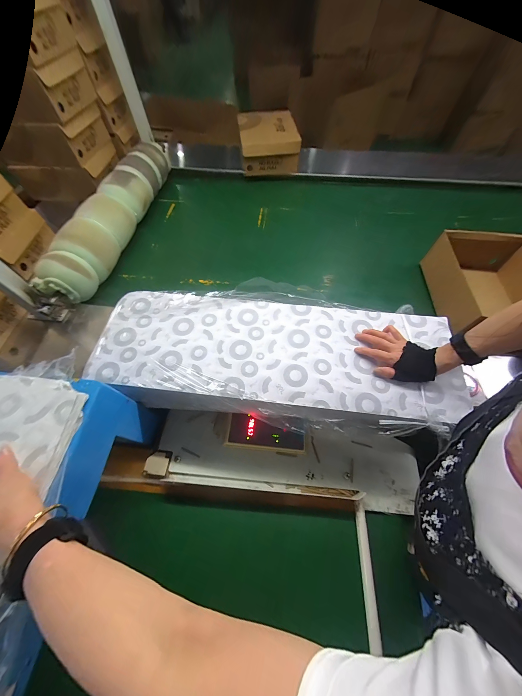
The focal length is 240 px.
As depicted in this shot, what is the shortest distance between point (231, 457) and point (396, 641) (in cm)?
41.2

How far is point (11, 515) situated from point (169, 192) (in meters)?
1.242

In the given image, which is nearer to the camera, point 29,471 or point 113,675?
point 113,675

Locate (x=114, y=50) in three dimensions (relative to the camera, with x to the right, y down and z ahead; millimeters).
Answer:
(-477, -971, 774)

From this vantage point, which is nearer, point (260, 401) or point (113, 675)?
point (113, 675)

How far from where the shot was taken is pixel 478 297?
0.837 metres

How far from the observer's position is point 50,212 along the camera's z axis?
1.012 metres

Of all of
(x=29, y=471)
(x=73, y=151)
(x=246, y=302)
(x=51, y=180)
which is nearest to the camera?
(x=29, y=471)

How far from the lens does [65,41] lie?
2.272 ft

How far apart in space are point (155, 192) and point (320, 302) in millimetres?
836

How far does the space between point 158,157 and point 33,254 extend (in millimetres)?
584

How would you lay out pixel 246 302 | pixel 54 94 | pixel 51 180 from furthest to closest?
pixel 51 180
pixel 54 94
pixel 246 302

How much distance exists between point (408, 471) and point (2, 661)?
2.201 feet

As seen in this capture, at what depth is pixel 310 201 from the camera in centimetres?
106.7

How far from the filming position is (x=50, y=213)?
1014 mm

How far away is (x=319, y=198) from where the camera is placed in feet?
3.454

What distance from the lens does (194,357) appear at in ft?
1.658

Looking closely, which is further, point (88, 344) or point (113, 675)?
point (88, 344)

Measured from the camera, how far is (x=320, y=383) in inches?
18.72

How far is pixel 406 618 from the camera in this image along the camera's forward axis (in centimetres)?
41.8

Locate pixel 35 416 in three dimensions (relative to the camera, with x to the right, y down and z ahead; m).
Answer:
(-0.325, 0.098, 0.341)

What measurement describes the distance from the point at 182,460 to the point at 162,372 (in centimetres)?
22.1

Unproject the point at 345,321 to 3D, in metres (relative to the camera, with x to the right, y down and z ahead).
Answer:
(0.198, -0.061, 0.552)
